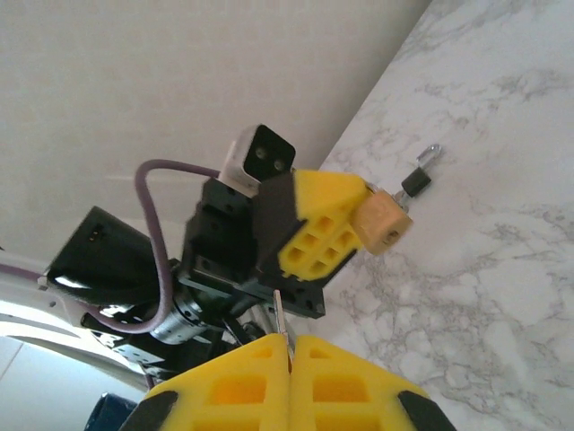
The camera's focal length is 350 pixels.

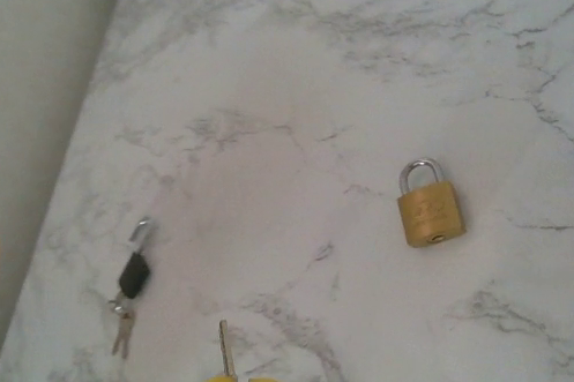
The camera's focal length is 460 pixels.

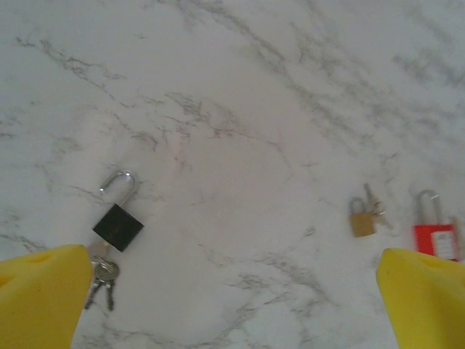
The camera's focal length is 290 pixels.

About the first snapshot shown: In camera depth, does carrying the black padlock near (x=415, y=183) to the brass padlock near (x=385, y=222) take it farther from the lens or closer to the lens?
Closer.
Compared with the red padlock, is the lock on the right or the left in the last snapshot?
Left.
